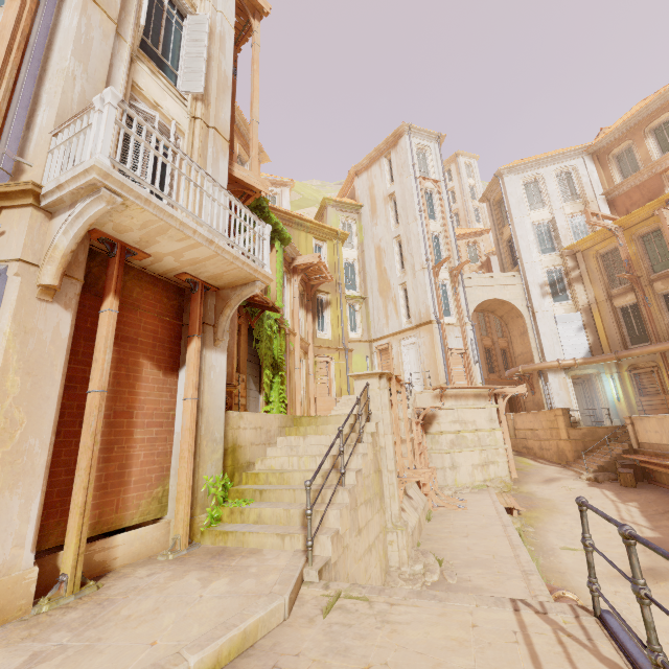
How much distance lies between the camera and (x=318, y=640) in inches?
116

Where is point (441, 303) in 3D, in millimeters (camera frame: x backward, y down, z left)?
(-22312, -2057, -7147)

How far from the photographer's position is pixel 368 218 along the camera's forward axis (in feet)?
92.6

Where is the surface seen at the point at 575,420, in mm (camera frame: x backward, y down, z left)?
(-21297, 5491, -15340)

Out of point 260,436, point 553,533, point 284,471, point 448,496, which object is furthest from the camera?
point 448,496

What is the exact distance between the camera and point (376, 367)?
24.9 metres

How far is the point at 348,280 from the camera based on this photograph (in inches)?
1083

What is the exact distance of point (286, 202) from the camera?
108ft

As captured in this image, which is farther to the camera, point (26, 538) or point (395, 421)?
point (395, 421)

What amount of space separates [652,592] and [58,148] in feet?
50.2

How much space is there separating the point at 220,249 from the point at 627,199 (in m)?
29.4

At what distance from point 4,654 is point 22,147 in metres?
5.55

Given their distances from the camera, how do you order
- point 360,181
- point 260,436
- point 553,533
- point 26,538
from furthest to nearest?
1. point 360,181
2. point 553,533
3. point 260,436
4. point 26,538

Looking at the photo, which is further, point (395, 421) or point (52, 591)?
point (395, 421)

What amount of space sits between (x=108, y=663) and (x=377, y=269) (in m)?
25.7

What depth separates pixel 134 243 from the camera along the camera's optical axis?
484 centimetres

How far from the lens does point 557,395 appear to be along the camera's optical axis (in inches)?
864

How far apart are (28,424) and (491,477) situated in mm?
19254

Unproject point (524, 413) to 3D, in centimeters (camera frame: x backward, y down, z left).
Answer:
(-2391, 564, -1356)

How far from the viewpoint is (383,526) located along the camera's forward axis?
7.34m

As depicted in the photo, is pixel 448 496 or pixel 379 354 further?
pixel 379 354

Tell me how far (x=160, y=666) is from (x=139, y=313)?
4519 millimetres

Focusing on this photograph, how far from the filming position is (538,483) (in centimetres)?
1706
